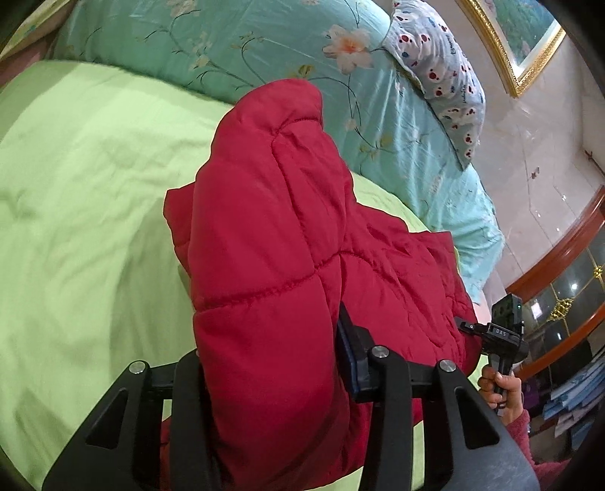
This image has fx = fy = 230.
- distance between the red quilted jacket at (272,234) and the point at (287,305) (cm): 3
- distance between the point at (246,249) and the point at (143,247) (cm): 18
- distance between the point at (311,301) and the point at (410,102) (cm): 59
- distance between the point at (409,95) and the point at (133,280) (cm): 63
